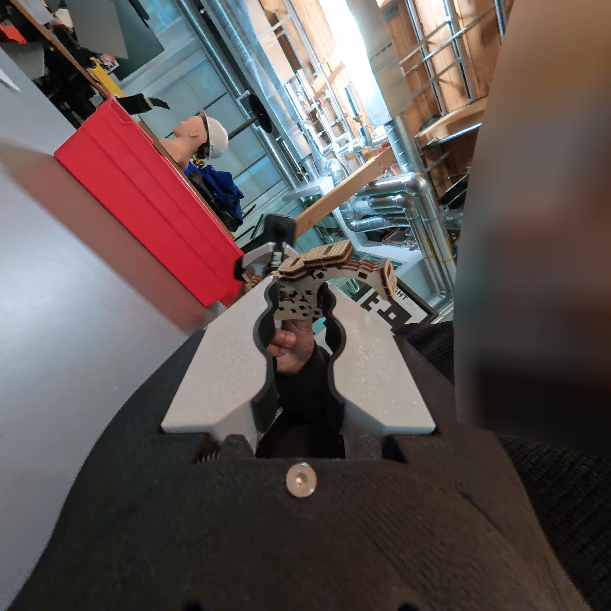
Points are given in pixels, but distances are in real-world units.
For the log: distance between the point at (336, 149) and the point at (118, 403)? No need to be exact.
~457 cm

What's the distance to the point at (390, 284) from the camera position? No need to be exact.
~13 cm

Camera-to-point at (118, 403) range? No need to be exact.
~15 cm

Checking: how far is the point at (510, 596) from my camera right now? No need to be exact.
~4 cm

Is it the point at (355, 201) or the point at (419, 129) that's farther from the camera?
The point at (355, 201)

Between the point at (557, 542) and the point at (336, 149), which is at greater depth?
The point at (336, 149)

